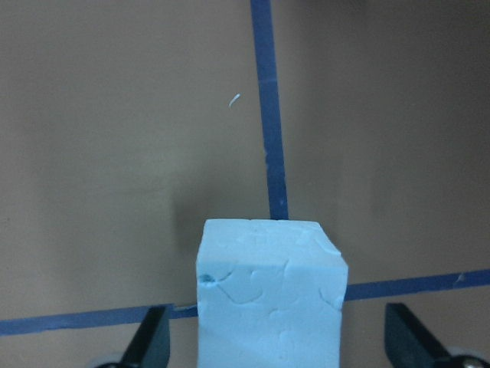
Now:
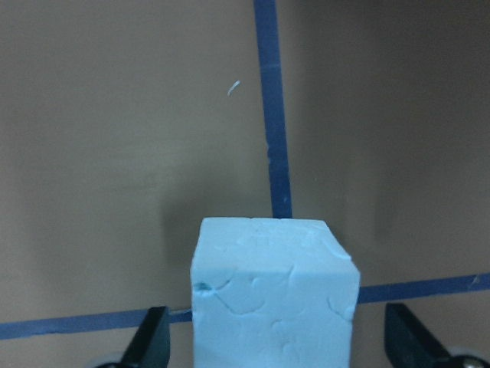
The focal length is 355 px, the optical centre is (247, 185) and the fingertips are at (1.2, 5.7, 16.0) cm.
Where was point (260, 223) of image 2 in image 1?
[259, 224]
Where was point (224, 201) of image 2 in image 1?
[226, 203]
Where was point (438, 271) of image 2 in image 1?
[425, 269]
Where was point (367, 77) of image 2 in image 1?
[358, 86]
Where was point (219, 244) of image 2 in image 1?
[221, 242]
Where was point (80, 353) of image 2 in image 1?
[90, 348]
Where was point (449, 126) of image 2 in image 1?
[436, 130]
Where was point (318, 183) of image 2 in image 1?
[312, 187]
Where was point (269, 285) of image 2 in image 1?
[267, 277]
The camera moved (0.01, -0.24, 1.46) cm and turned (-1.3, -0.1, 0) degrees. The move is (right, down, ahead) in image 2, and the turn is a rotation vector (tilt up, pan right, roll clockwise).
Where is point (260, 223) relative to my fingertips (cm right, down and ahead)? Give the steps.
Same point in image 1: (259, 224)
Lens distortion: small
Without the rotation = (259, 224) rotated by (1.3, 0.1, 0) degrees = (260, 216)
Disparity in y = 216 - 223 = -7 px, too small to triangulate
Depth by eye ~ 17.2 cm
Right of the camera = (x - centre x) * depth / focal length = (260 - 247) * 17.2 / 355 = 0.6 cm
Down from the camera = (y - centre y) * depth / focal length = (223 - 185) * 17.2 / 355 = 1.8 cm
Offset = (right, down, depth) - fingertips = (0.6, 1.8, 17.2) - (1.2, 5.7, 16.0) = (-0.6, -3.9, 1.2) cm
Would the fingertips close on that exact spot? no
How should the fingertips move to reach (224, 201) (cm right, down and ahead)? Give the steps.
Same point in image 1: (226, 203)
Lens distortion: small
Without the rotation = (226, 203) rotated by (1.3, 0.1, 0) degrees = (227, 195)
Disparity in y = 195 - 201 = -6 px, too small to triangulate
Depth by eye ~ 17.8 cm
Right of the camera = (x - centre x) * depth / focal length = (224 - 247) * 17.8 / 355 = -1.2 cm
Down from the camera = (y - centre y) * depth / focal length = (201 - 185) * 17.8 / 355 = 0.8 cm
Offset = (right, down, depth) - fingertips = (-1.2, 0.8, 17.8) - (1.2, 5.7, 16.0) = (-2.4, -4.9, 1.8) cm
Would the fingertips close on that exact spot? no
